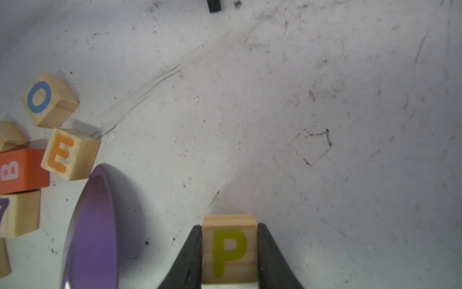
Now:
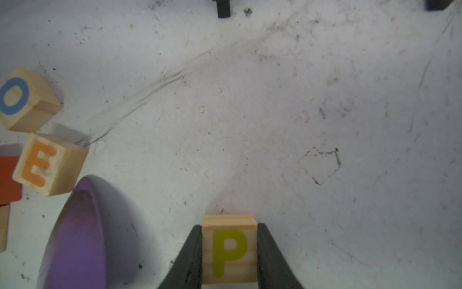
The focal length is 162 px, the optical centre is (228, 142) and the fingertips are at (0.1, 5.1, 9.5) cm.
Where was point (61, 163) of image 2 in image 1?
[78, 152]
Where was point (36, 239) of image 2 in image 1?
[61, 219]
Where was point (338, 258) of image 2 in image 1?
[330, 236]
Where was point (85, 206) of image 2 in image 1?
[99, 189]
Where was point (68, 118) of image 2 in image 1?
[83, 114]
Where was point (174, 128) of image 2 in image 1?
[173, 118]
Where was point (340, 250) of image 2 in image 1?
[332, 228]
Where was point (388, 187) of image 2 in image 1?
[382, 166]
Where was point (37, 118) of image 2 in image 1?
[59, 115]
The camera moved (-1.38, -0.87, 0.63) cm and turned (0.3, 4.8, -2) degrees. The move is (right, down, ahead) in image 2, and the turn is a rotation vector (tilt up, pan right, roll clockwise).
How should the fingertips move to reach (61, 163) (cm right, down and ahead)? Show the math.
Same point in image 1: (78, 152)
Lens distortion: small
Corrected for the turn = (78, 152) rotated by (-0.3, -4.8, 2) degrees = (50, 148)
Disparity in y = 148 − 163 = -15 px
Pixels from centre = 148 − 142 = 6 px
Depth = (focal length × move down − pixels from centre × move ahead) ÷ disparity = (162 × (-0.87) − 6 × 0.63) ÷ (-15) = (-140.94 − 3.78) ÷ (-15) = -144.72 ÷ (-15) = 9.6 cm
Right of the camera = (x − centre x) × depth ÷ focal length = (61 − 228) × 9.6 ÷ 162 = -9.9 cm
Down from the camera = (y − centre y) × depth ÷ focal length = (163 − 142) × 9.6 ÷ 162 = 1.2 cm
Offset = (right, down, depth) − fingertips = (-9.9, 1.2, 9.6) − (0.1, 5.1, 9.5) = (-10.0, -3.9, 0.1) cm
Between the fingers? no
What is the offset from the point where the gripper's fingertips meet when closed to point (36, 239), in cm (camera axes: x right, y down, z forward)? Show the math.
Same point in image 1: (61, 219)
Lens distortion: small
Corrected for the turn = (61, 219) rotated by (-0.3, -4.8, 2) degrees = (27, 221)
Disparity in y = 221 − 239 = -18 px
Pixels from centre = 221 − 142 = 79 px
Depth = (focal length × move down − pixels from centre × move ahead) ÷ disparity = (162 × (-0.87) − 79 × 0.63) ÷ (-18) = (-140.94 − 49.77) ÷ (-18) = -190.71 ÷ (-18) = 10.6 cm
Right of the camera ≈ -12.6 cm
Down from the camera ≈ 6.0 cm
Offset = (right, down, depth) − fingertips = (-12.6, 6.0, 10.6) − (0.1, 5.1, 9.5) = (-12.7, 0.9, 1.1) cm
Between the fingers? no
